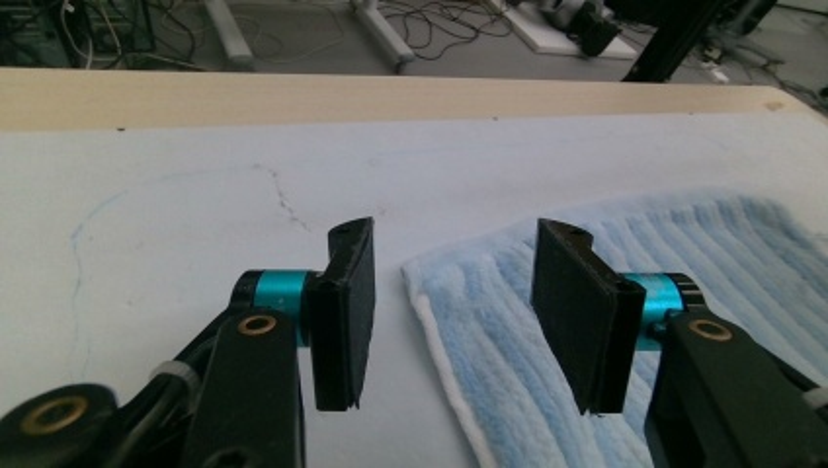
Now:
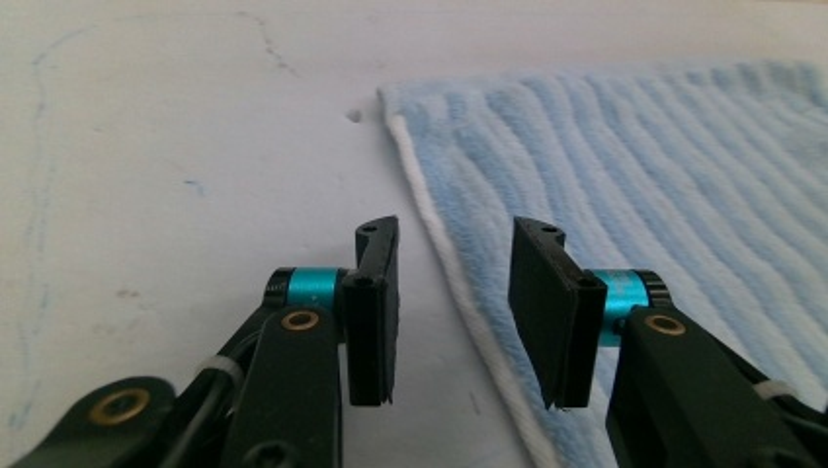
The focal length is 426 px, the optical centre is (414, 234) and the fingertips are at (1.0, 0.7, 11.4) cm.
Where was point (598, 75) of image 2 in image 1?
[594, 217]
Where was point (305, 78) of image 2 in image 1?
[315, 232]
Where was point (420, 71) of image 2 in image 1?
[419, 215]
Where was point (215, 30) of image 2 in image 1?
[233, 185]
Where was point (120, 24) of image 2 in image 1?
[148, 187]
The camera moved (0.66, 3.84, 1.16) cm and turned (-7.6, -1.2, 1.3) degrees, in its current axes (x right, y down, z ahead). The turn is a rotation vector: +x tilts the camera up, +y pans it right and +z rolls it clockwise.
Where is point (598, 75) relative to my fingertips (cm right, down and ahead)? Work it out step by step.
Match in image 1: (594, 217)
Lens distortion: small
Without the rotation = (594, 217) rotated by (7.6, 1.2, -1.3) degrees = (606, 155)
Disparity in y = 155 - 75 = 80 px
Pixels from centre = 155 - 234 = -79 px
Depth = (focal length * move down - pixels from centre * move ahead) / disparity = (426 * 3.84 - (-79) * 1.16) / 80 = (1635.84 - (-91.64)) / 80 = 1727.48 / 80 = 21.6 cm
Right of the camera: about 9.4 cm
Down from the camera: about -8.2 cm
Offset = (right, down, depth) - fingertips = (9.4, -8.2, 21.6) - (1.0, 0.7, 11.4) = (8.4, -8.9, 10.2) cm
Is that point where the fingertips would close? no
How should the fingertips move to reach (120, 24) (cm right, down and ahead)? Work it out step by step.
Match in image 1: (148, 187)
Lens distortion: small
Without the rotation = (148, 187) rotated by (7.6, 1.2, -1.3) degrees = (153, 136)
Disparity in y = 136 - 24 = 112 px
Pixels from centre = 136 - 234 = -98 px
Depth = (focal length * move down - pixels from centre * move ahead) / disparity = (426 * 3.84 - (-98) * 1.16) / 112 = (1635.84 - (-113.68)) / 112 = 1749.52 / 112 = 15.6 cm
Right of the camera: about -10.9 cm
Down from the camera: about -7.8 cm
Offset = (right, down, depth) - fingertips = (-10.9, -7.8, 15.6) - (1.0, 0.7, 11.4) = (-11.9, -8.5, 4.2) cm
Is that point where the fingertips would close? no
